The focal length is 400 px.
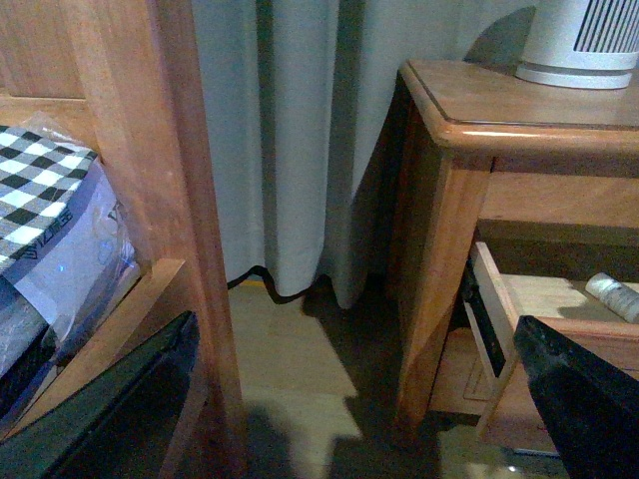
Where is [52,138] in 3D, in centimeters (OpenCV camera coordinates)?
(-19.9, -8.0, 29.4)

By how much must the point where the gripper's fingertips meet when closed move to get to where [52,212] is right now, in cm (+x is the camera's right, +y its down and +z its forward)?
(-16.6, -4.1, 13.0)

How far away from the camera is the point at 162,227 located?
32.0 cm

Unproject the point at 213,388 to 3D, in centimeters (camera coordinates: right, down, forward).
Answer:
(-11.3, 15.2, 42.2)

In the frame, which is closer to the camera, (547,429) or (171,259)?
(547,429)

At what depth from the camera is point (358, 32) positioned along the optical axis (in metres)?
0.619

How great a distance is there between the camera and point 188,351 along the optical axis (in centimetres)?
9.4

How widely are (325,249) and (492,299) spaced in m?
0.555

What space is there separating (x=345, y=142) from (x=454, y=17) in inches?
10.15

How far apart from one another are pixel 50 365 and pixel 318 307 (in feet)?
2.248

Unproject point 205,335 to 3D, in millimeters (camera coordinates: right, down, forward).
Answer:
(-110, 88, 385)

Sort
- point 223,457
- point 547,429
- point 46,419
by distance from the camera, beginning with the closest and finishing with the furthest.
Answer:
point 46,419 < point 547,429 < point 223,457

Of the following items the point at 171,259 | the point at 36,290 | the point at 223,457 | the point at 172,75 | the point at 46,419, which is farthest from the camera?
the point at 223,457

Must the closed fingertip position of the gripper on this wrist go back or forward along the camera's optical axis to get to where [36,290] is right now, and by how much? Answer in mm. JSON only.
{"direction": "forward", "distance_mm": 117}

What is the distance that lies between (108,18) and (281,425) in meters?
0.591

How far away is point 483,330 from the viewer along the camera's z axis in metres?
0.367

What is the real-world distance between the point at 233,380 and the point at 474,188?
1.122ft

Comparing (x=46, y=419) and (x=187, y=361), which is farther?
(x=187, y=361)

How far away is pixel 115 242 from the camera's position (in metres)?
0.286

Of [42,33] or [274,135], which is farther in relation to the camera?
[274,135]

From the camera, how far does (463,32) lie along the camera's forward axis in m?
0.630

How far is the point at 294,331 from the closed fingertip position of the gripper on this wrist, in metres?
0.746

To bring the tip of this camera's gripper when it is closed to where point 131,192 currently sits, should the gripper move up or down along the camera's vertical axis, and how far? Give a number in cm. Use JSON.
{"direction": "up", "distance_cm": 6.2}

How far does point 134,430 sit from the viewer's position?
74 millimetres

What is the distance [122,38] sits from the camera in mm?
249

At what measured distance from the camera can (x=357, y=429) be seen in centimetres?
63.8

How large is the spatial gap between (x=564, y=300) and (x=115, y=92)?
0.418 m
